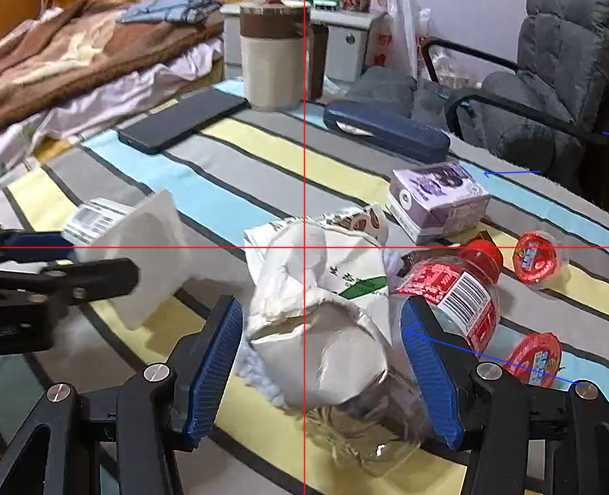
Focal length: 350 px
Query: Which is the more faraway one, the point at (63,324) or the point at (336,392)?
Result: the point at (63,324)
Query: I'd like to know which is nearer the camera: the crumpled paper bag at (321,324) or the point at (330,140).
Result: the crumpled paper bag at (321,324)
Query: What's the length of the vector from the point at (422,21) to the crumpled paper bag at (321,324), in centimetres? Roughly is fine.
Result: 109 centimeters
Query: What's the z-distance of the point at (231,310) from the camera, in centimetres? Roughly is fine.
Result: 11 centimeters
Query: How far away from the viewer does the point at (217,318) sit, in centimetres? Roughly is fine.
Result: 10 centimeters
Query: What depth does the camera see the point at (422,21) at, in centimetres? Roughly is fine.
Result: 86 centimeters
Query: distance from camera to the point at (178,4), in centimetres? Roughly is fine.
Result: 80 centimeters
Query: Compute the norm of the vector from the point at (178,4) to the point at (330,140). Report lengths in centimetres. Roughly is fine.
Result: 85 centimeters
